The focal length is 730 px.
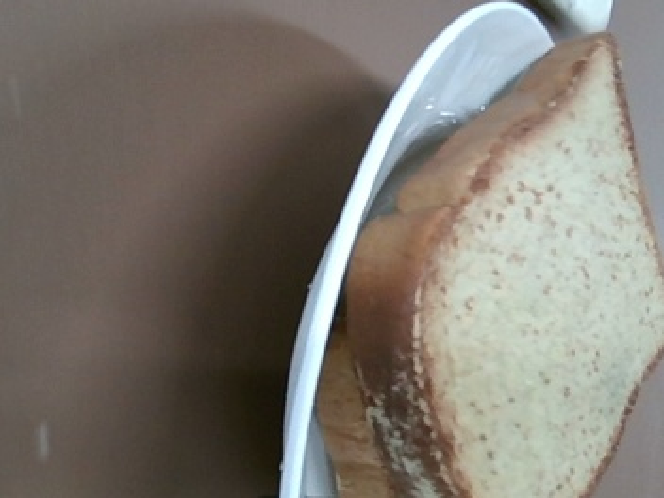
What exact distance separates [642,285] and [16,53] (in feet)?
0.648

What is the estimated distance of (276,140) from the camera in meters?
0.209

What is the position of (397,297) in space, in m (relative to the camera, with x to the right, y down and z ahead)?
(0.013, 0.010, 0.150)

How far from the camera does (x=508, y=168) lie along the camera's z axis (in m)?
0.177

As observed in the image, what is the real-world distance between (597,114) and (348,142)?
7.6 centimetres

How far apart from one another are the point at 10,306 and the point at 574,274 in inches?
5.66

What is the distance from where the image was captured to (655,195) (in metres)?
0.539

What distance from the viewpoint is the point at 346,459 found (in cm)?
18.1

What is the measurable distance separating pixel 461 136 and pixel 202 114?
0.215 feet

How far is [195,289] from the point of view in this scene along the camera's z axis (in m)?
0.187

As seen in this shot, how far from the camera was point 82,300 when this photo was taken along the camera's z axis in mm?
161

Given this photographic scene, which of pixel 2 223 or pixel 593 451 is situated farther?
pixel 593 451

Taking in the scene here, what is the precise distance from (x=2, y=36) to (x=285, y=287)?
0.102 meters

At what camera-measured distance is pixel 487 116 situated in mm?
194

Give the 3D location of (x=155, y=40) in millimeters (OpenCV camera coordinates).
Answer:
(-42, -49, 174)

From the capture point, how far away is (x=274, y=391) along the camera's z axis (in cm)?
21.3

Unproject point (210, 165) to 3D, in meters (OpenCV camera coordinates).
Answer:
(-0.031, -0.022, 0.190)

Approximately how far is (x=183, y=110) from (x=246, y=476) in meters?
0.102

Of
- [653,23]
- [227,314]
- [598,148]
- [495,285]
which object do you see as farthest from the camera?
[653,23]

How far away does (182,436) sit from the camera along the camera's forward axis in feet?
0.610

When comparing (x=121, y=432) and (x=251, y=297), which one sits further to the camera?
(x=251, y=297)

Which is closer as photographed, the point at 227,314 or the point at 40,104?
the point at 40,104

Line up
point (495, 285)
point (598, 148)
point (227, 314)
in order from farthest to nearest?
point (598, 148), point (227, 314), point (495, 285)
